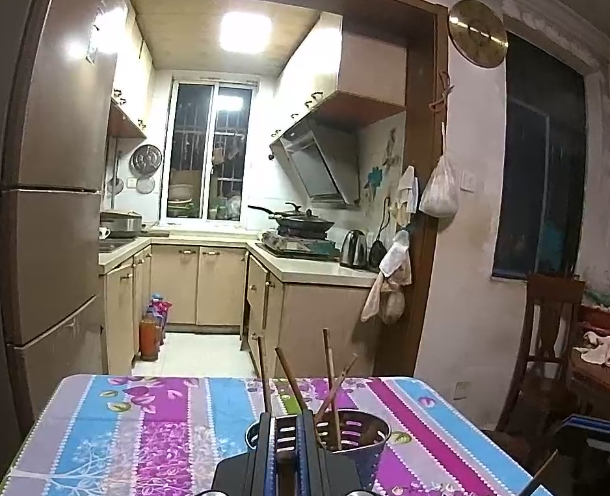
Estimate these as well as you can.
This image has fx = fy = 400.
Operator: I need the actual distance from the spot at pixel (244,203) to the spot at pixel (190,21), not the on-screen one.
Robot: 1.83 meters
Operator: Which is closer to where the photo was taken from, the spot at pixel (190,21) or the spot at pixel (366,18)?
Robot: The spot at pixel (366,18)
Operator: Okay, the spot at pixel (471,227) versus the spot at pixel (164,37): which one's closer to the camera?
Robot: The spot at pixel (471,227)
Operator: Estimate the true distance between the spot at pixel (164,37) and the spot at pixel (471,227).
Robot: 2.50 meters
